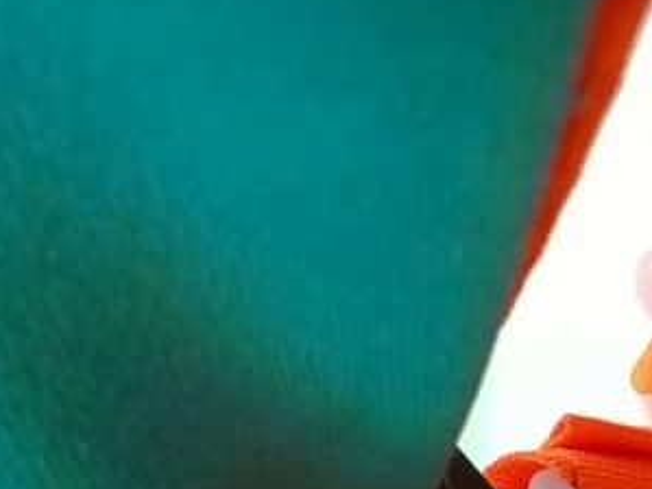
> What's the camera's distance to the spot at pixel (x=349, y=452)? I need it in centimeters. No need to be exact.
6
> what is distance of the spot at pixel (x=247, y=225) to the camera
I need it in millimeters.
52
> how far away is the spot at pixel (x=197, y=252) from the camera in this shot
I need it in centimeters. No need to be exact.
5
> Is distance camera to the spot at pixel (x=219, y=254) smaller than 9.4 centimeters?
Yes
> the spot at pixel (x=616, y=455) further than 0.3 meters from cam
No
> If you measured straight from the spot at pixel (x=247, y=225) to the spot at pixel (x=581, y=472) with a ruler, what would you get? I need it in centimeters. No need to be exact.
8
